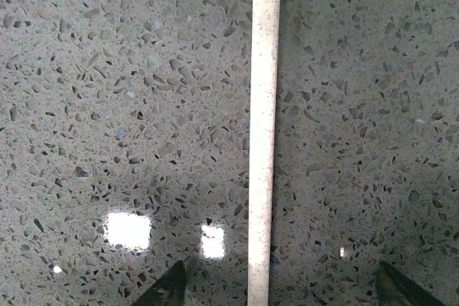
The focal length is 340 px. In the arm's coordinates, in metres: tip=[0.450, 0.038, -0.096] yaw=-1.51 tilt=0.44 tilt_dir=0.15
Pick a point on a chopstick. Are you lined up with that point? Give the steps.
Chopstick: pixel (262, 191)
Spot straight below the gripper: (273, 271)
Offset right in the picture ≈ -0.004 m
Offset up in the picture ≈ 0.024 m
Picture right, in the arm's axes = (cos(yaw), sin(yaw)) = (cos(-1.51), sin(-1.51)) = (0.061, -0.998)
Picture up, in the arm's axes = (-sin(yaw), cos(yaw)) = (0.998, 0.061)
Move = offset right × picture right + offset up × picture up = -0.004 × (0.061, -0.998) + 0.024 × (0.998, 0.061) = (0.024, 0.005) m
Goal = tip + move = (0.450, 0.038) + (0.024, 0.005) = (0.474, 0.043) m
Distance to move = √(0.024² + 0.005²) = 0.025 m
Lined up (within 0.02 m)? 0.025 ≥ 0.02, so no
